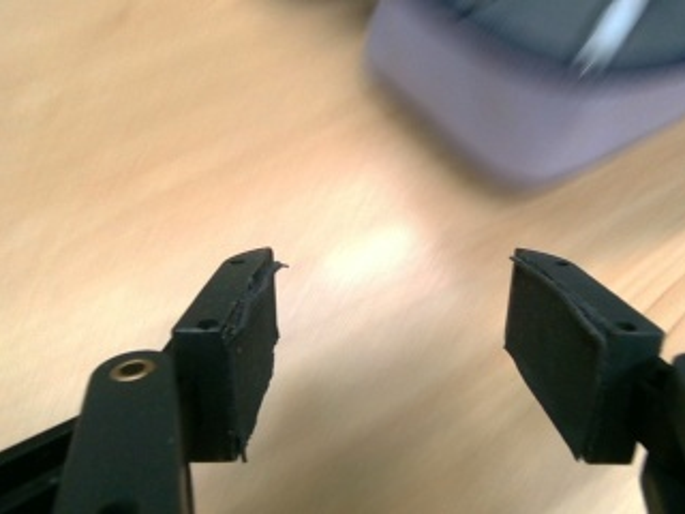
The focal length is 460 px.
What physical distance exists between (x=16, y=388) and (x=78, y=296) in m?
0.027

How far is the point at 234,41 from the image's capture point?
18.9cm

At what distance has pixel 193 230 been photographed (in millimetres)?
143

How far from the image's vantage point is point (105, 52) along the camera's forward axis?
0.184 m

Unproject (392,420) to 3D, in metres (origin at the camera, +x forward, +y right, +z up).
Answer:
(0.117, 0.013, -0.041)

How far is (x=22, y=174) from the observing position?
0.501 ft

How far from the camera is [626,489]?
0.353 feet

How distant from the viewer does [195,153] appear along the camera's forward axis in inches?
6.24

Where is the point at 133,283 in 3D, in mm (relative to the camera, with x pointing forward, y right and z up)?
(134, -60, -8)

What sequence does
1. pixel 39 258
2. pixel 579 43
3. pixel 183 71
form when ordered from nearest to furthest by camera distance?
pixel 579 43 → pixel 39 258 → pixel 183 71

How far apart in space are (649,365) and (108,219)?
14.4cm

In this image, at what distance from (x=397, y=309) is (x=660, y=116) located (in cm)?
9.7

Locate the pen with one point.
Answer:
[611,22]

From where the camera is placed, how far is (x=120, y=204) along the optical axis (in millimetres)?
147

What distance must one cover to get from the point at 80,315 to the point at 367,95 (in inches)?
4.79

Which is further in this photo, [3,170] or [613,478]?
[3,170]

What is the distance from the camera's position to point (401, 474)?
111mm

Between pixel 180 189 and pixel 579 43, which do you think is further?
pixel 180 189
